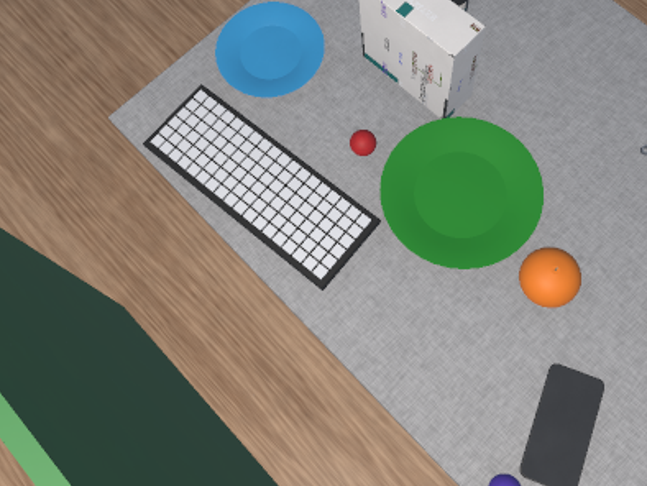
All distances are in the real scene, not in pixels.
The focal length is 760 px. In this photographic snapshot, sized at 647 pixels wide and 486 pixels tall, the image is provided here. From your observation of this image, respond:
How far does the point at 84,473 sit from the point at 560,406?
61.2 cm

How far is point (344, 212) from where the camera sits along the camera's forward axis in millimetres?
1094

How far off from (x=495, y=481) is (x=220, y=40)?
75.8 centimetres

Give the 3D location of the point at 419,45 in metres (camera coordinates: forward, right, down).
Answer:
(1.004, 0.129, -0.266)

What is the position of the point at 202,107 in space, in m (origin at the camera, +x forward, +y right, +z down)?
(1.161, -0.184, -0.208)

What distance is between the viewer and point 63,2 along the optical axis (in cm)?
204.5

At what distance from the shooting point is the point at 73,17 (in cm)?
202.9

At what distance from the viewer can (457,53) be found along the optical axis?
0.957 metres

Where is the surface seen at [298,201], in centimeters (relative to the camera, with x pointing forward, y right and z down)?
(110.4, -3.6, -6.2)

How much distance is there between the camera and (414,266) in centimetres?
107.8

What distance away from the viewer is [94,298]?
58.81 inches

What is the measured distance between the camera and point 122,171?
74.16 inches

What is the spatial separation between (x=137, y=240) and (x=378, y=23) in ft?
3.220

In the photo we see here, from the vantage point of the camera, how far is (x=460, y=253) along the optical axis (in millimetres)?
1065

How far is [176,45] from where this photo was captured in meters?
1.976
